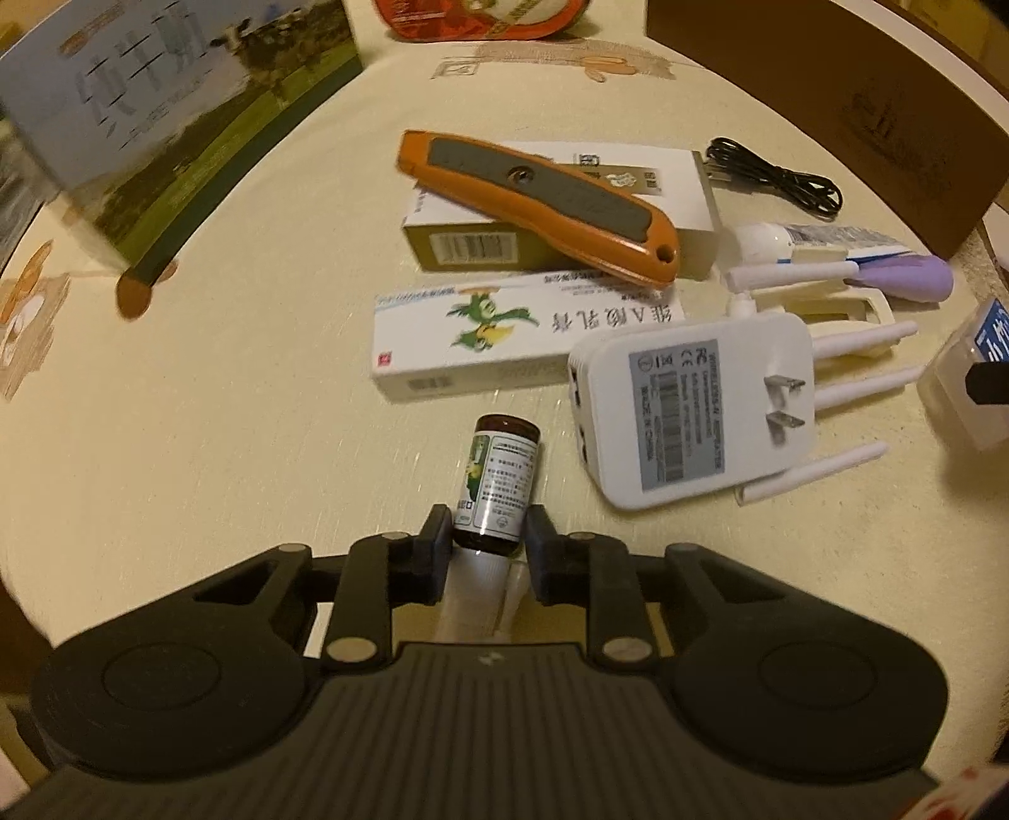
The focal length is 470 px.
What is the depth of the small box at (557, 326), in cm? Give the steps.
True span: about 12.5 cm
Edge pixels: (373, 346), (683, 314)
Apparent span = sqrt((683 - 373)^2 + (346 - 314)^2) = 312 px
Distance from the camera = focal length * true span / apparent span = 470 * 12.5 / 312 = 18.8 cm
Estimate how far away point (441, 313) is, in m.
0.186
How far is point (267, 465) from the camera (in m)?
0.196
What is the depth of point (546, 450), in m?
0.187
